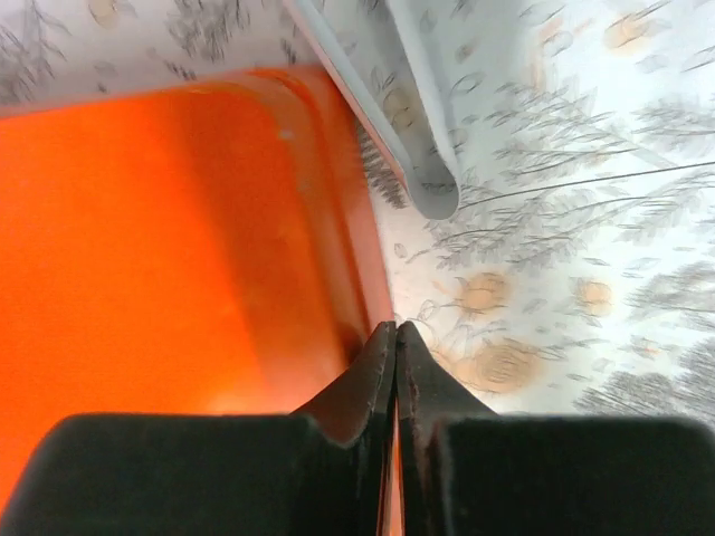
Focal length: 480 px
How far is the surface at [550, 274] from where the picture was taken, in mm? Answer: It's about 191 millimeters away.
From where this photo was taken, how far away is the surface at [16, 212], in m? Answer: Close to 0.130 meters.
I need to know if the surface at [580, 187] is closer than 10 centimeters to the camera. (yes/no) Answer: no
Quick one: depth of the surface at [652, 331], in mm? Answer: Its depth is about 195 millimeters.
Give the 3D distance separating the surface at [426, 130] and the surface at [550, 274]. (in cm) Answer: It's about 7.7 centimeters.
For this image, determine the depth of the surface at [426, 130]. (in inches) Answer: Roughly 6.9 inches.
